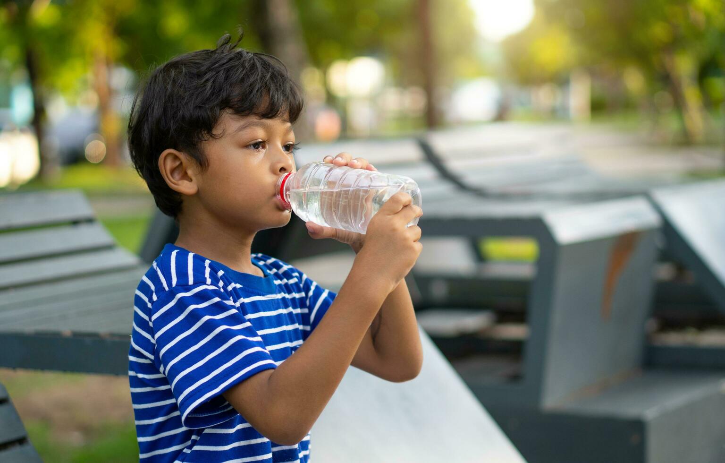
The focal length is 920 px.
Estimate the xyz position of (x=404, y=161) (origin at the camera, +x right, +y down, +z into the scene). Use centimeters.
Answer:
(26, -43, 568)

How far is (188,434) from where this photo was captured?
5.75 feet

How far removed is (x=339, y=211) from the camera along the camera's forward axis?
201 cm

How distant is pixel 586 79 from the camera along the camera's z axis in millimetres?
58875

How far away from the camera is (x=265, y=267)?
2.03 meters

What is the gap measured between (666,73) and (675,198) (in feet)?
65.8

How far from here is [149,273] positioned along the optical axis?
1736mm

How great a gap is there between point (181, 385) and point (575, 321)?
2.71 meters

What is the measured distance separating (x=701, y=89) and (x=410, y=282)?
12496 millimetres

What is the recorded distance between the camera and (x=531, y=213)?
13.0ft

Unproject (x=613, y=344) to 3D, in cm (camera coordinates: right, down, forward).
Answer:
(118, 53, 437)

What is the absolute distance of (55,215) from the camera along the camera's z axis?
3.92 metres

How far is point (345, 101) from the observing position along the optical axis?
1522 inches

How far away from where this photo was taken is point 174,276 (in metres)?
1.70

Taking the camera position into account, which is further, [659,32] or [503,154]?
[659,32]

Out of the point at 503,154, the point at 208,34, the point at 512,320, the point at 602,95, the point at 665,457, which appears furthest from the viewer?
the point at 602,95

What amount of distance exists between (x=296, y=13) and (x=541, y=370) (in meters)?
19.5

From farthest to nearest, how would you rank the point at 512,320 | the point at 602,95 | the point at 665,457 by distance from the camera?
the point at 602,95, the point at 512,320, the point at 665,457

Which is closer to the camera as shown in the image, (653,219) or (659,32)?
(653,219)

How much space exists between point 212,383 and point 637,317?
134 inches

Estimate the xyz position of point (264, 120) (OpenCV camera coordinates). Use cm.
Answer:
(-19, -21, 178)

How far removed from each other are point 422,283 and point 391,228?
4.63 metres

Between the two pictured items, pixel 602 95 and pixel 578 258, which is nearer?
pixel 578 258
